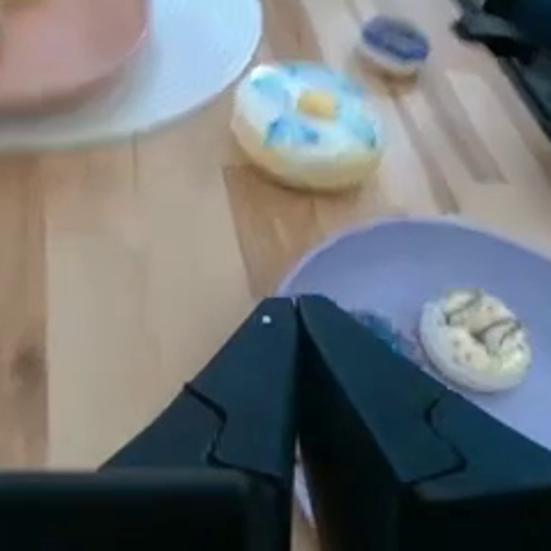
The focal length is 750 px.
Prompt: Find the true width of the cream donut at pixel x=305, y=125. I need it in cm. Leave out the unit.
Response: 7.7

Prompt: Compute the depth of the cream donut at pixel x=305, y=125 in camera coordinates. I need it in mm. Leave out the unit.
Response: 374

